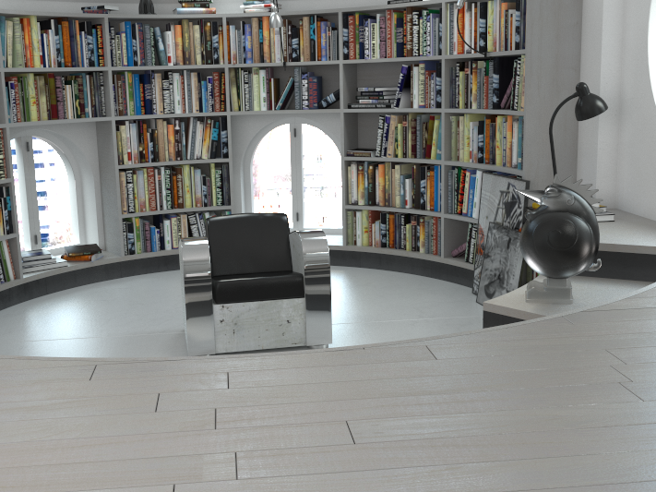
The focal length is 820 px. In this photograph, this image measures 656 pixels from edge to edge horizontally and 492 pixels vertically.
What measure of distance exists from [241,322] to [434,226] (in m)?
2.22

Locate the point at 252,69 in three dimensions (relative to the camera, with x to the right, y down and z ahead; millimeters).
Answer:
(-616, -1434, 6619)

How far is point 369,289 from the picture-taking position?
600cm

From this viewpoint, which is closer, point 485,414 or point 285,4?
point 485,414

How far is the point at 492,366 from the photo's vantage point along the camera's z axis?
2.37 meters

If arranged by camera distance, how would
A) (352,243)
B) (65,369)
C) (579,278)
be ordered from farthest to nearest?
(352,243), (579,278), (65,369)

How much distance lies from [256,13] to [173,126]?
3.66ft

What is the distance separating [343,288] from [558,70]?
213 cm

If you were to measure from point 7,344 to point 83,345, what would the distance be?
477mm

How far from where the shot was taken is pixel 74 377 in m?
2.33

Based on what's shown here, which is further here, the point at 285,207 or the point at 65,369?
the point at 285,207

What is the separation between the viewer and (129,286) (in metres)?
6.22

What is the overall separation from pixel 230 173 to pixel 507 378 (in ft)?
15.5

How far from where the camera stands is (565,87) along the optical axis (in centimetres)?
513

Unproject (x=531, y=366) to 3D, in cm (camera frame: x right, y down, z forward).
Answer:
(58, 34, 236)

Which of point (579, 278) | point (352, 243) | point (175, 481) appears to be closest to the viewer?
point (175, 481)

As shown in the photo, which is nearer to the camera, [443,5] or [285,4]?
[443,5]

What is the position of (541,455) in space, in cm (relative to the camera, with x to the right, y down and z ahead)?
(46, 46, 181)

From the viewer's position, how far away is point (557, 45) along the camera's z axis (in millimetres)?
5072

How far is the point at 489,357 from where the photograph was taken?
2.44m

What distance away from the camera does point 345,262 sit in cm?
674

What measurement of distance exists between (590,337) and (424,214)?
12.1 ft

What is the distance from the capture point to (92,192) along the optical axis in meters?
6.64
